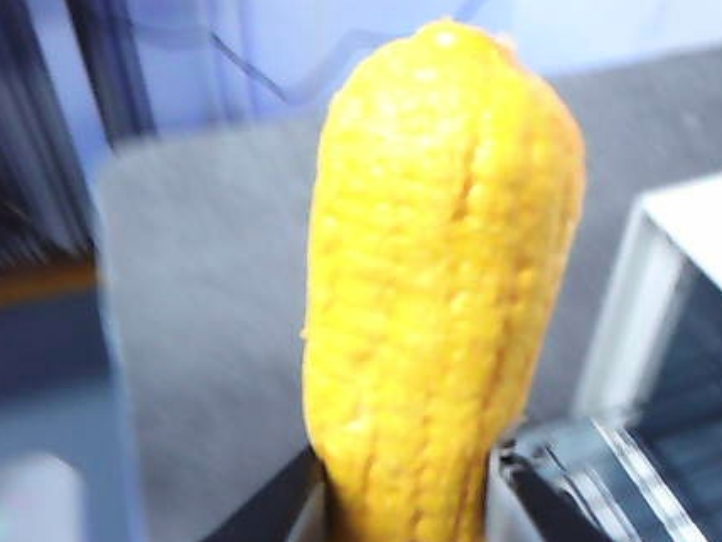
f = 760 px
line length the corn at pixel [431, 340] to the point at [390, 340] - 0.6 cm
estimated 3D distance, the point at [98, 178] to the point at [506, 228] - 65.3 cm
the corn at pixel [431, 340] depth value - 10.7 cm
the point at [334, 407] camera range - 11.6 cm
